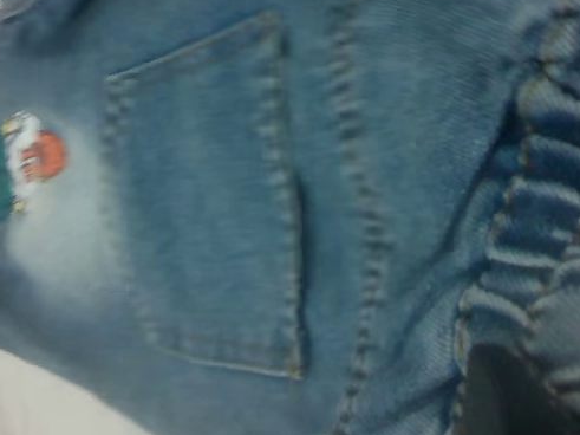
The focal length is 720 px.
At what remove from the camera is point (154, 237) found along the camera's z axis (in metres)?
0.268

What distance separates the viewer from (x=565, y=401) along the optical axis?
12.8 cm

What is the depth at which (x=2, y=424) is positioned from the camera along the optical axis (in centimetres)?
47.4

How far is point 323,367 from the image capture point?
0.691ft

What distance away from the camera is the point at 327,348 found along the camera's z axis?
208 millimetres

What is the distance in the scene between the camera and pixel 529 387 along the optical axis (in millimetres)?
108

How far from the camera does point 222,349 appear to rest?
9.62 inches

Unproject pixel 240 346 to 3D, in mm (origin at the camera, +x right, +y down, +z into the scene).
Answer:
(-16, 43, 237)

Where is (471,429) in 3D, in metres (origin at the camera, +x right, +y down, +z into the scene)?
(0.029, 0.034, 0.118)

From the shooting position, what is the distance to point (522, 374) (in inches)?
4.43

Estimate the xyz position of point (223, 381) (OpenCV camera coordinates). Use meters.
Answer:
(-0.023, 0.056, 0.247)

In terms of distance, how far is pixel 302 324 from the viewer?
0.707 ft
